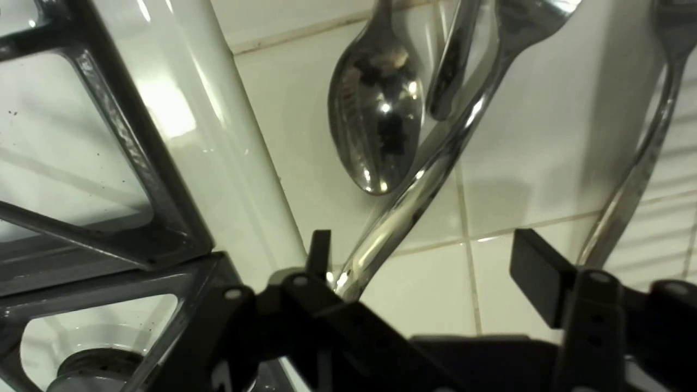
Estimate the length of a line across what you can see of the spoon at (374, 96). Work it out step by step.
Real size ≈ 6.3 cm
Endpoints: (368, 22), (382, 194)
Size in pixels = √((382 - 368)² + (194 - 22)²) = 173 px
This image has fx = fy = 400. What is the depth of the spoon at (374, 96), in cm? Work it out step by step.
Depth = focal length × real size / size in pixels = 400 × 6.3 / 173 = 14.6 cm
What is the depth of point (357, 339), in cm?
8.7
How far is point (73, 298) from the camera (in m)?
0.219
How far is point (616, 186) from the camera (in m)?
0.184
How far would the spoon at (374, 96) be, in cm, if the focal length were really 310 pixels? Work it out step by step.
Depth = focal length × real size / size in pixels = 310 × 6.3 / 173 = 11.3 cm
